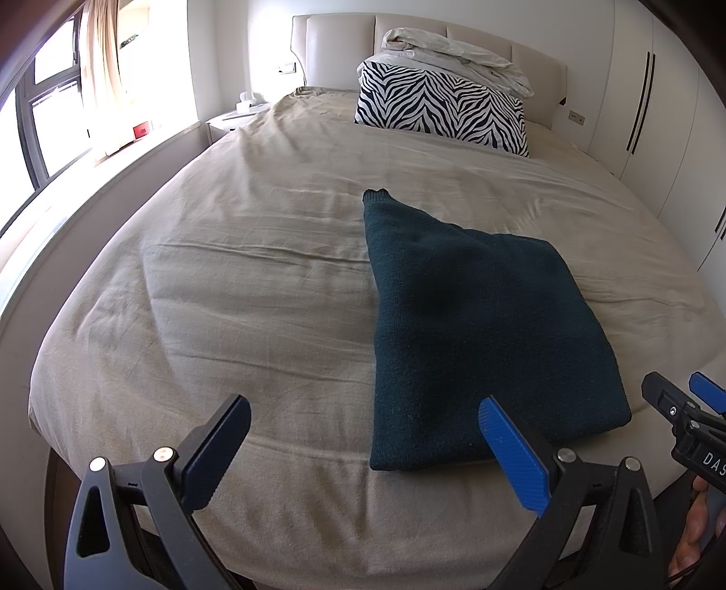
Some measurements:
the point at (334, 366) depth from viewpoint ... 0.213 m
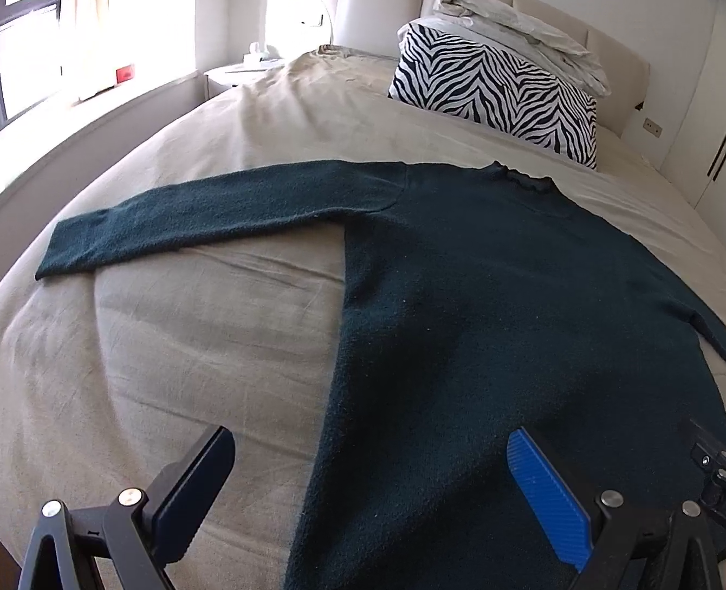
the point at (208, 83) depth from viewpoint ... 1.415 m
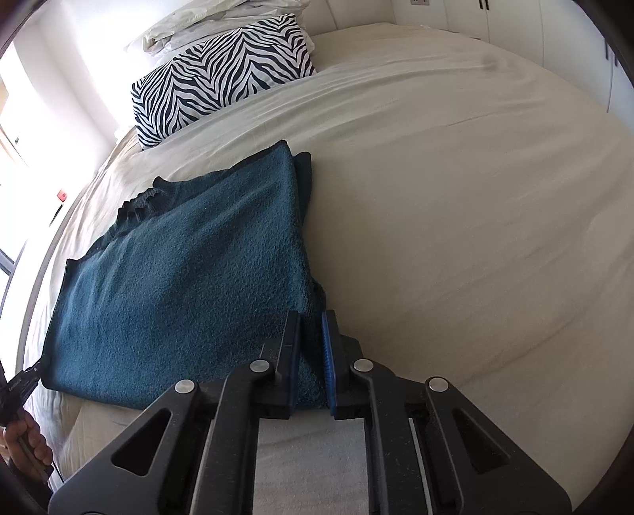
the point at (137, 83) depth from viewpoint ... 0.501 m
